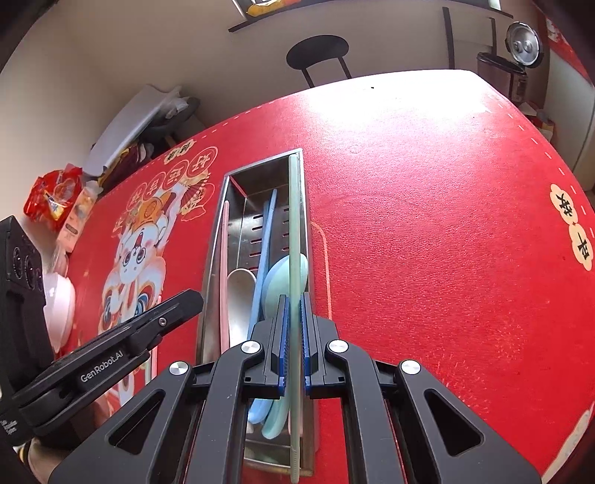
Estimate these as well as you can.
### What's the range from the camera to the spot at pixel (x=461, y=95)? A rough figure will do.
Somewhere near 25cm.

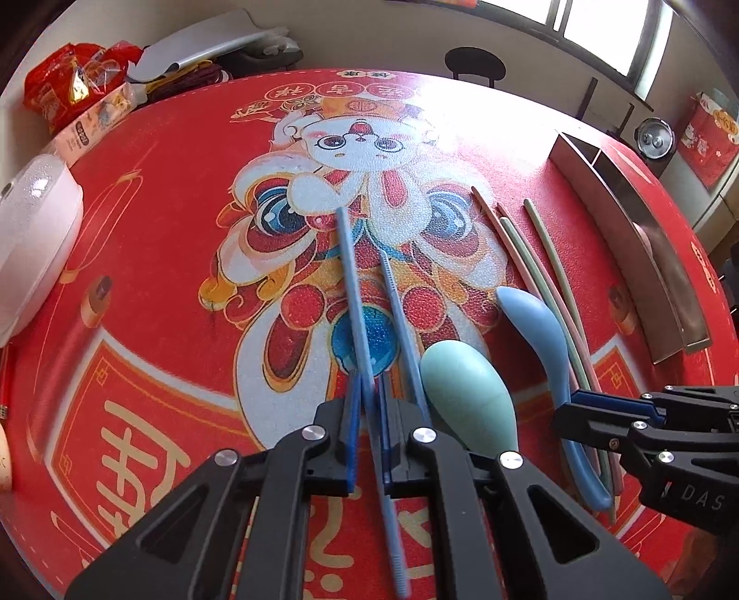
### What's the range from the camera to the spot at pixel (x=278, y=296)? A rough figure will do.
Somewhere near 15cm.

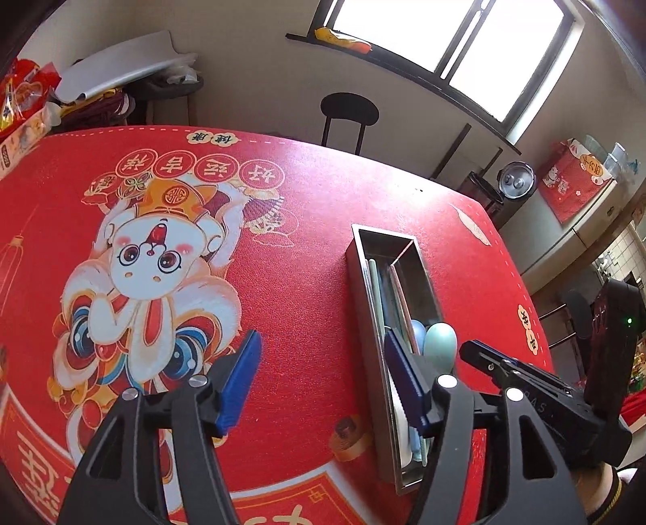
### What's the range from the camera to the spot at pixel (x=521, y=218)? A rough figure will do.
Somewhere near 139cm.

